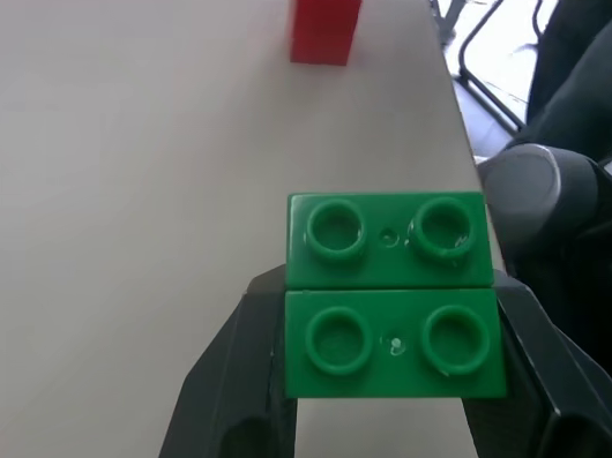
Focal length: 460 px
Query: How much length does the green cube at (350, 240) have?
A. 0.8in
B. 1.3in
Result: B.
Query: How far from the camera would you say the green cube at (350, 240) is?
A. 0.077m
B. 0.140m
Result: A.
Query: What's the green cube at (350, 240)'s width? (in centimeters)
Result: 1.6cm
